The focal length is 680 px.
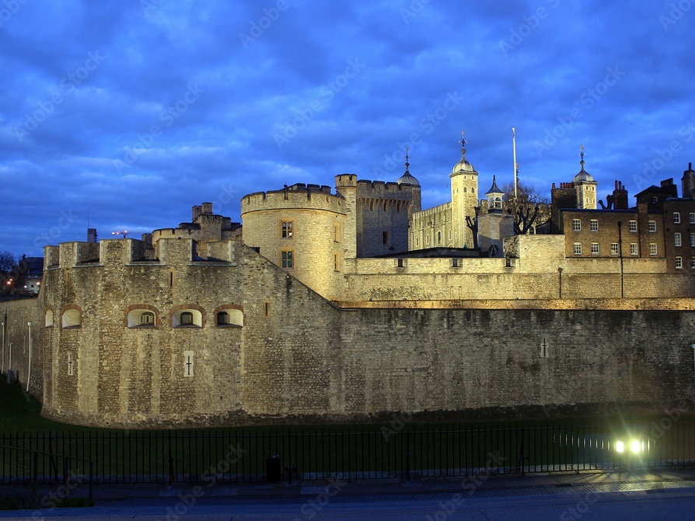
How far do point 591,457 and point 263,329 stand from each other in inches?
473

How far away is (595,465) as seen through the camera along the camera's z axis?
17192mm

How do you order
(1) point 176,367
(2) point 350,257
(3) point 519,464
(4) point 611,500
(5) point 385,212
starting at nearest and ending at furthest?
1. (4) point 611,500
2. (3) point 519,464
3. (1) point 176,367
4. (2) point 350,257
5. (5) point 385,212

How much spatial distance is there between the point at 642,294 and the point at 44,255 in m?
35.9

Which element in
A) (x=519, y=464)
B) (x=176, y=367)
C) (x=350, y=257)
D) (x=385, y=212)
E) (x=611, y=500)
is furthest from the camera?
(x=385, y=212)

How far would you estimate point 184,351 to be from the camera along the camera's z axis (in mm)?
24810

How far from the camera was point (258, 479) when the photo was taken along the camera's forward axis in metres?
16.7

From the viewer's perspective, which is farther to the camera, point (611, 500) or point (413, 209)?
point (413, 209)

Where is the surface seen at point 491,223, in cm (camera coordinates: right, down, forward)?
(1037, -270, 4879)

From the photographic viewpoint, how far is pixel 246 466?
1934 centimetres

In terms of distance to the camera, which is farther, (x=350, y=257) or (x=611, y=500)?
(x=350, y=257)

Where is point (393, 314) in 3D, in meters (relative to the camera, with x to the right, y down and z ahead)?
(1.74, 2.03, 25.56)

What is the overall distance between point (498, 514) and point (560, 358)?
45.6ft

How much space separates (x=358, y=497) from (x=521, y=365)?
12.7m

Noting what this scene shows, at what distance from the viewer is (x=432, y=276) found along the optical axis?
39.5m

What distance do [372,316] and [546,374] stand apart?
7.21m

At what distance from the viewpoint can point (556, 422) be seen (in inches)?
992

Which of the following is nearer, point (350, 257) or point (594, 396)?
point (594, 396)

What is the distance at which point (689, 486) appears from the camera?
1537 centimetres

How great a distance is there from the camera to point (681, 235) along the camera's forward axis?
4728cm

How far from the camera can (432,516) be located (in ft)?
44.5

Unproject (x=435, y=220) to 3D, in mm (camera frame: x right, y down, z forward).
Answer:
(8853, -4029, 68552)

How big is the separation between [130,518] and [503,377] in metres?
16.2
